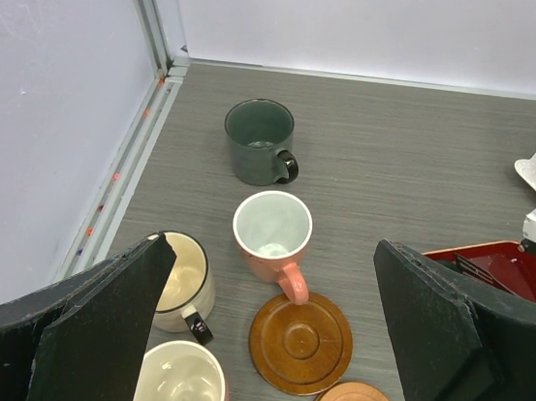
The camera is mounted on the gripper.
Left/right direction to push the pink mug @ [273, 224] to the cream mug @ [185, 304]: left.
depth from camera, the dark mug @ [258, 124] vs the cream mug @ [185, 304]: farther
The gripper backs away from the dark mug @ [258, 124] by moving to the right.
Along the image's vertical axis, the pink mug @ [273, 224] is displaced from the cream mug @ [185, 304] in this direction: up.
Toward the dark mug @ [258, 124], the cream mug @ [185, 304] must move in the image in this vertical direction: up.
